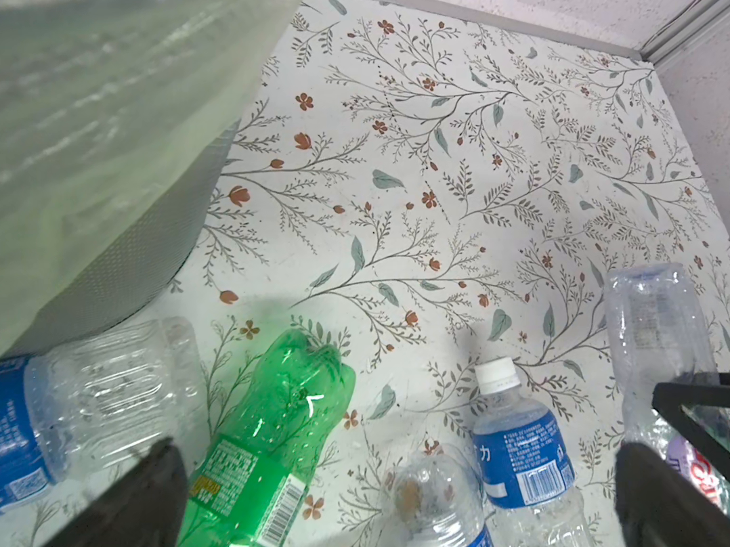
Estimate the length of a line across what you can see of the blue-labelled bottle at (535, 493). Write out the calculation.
Physical size ≈ 5.5 cm
Opposite edges: (496, 507), (574, 481)
Apparent size = √((574 − 496)² + (507 − 481)²) = 82 px
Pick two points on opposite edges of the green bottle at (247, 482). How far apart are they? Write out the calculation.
Physical size ≈ 5.4 cm
Opposite edges: (203, 461), (298, 506)
Apparent size = √((298 − 203)² + (506 − 461)²) = 105 px
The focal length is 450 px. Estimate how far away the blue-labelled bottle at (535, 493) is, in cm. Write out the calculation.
Distance = focal length × physical size / apparent size = 450 × 5.5 / 82 = 30.2 cm
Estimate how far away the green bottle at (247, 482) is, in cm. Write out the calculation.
Distance = focal length × physical size / apparent size = 450 × 5.4 / 105 = 23.1 cm
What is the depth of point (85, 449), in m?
0.253
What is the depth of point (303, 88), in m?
0.408
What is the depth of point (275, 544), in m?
0.232
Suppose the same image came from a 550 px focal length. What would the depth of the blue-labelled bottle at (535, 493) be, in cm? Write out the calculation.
Distance = focal length × physical size / apparent size = 550 × 5.5 / 82 = 36.9 cm
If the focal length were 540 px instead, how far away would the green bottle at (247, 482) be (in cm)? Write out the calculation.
Distance = focal length × physical size / apparent size = 540 × 5.4 / 105 = 27.8 cm
